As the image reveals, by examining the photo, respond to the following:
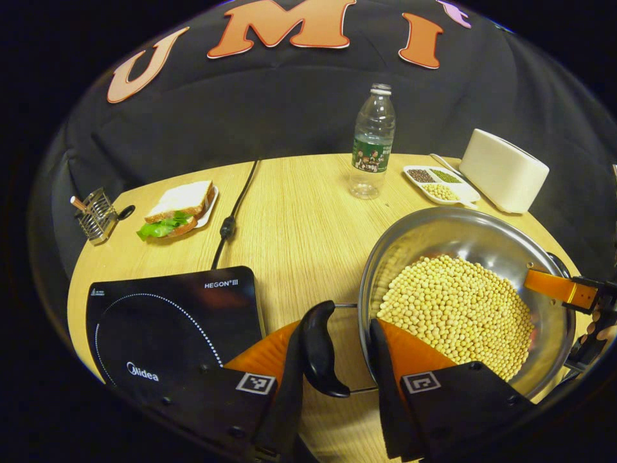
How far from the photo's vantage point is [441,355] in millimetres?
73

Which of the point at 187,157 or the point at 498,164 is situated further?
the point at 187,157

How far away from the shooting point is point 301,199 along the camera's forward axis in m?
0.373

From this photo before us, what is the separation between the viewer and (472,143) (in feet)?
1.191

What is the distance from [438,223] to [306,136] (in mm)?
428

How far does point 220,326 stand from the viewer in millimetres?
146

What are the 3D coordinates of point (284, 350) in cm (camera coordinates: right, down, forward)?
(-1.7, 7.8, 10.1)

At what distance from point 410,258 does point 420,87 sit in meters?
0.539

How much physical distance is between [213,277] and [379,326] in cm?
15.9

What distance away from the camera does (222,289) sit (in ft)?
0.577

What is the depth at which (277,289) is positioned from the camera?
0.232m

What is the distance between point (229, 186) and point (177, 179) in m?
0.235

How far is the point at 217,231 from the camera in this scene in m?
0.315

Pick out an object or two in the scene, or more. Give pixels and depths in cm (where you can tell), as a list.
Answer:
- water bottle (373, 141)
- induction cooktop (170, 321)
- sandwich (180, 209): 29.4 cm
- steel pot (472, 241): 21.8 cm

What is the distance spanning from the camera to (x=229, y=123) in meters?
0.456

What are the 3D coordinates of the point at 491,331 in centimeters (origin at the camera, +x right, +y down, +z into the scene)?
(20.8, 13.5, 13.8)

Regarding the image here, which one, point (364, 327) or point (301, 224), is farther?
point (301, 224)

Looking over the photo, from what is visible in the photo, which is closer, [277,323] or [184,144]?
[277,323]
